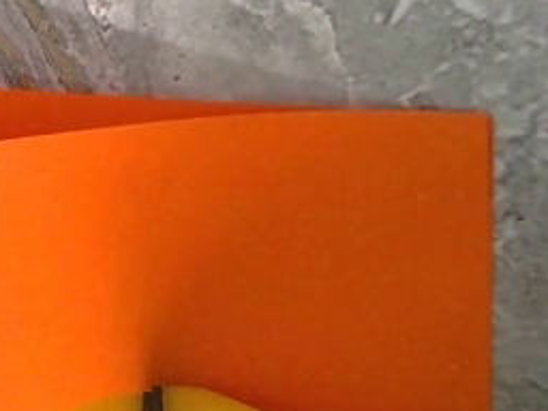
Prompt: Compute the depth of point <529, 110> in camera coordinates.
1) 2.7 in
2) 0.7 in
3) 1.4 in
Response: 1

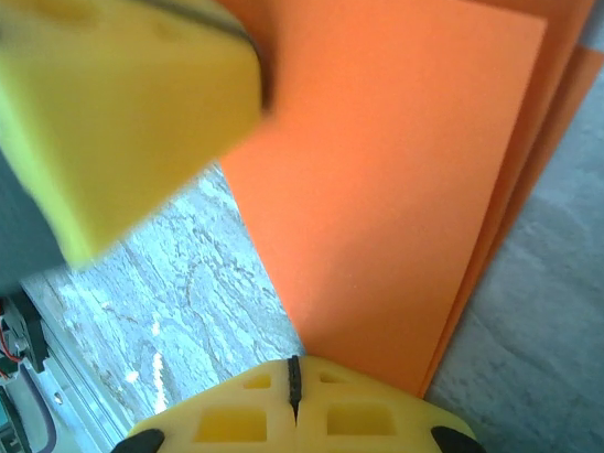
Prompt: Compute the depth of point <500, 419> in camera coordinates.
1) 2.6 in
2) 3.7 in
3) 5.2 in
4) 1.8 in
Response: 1

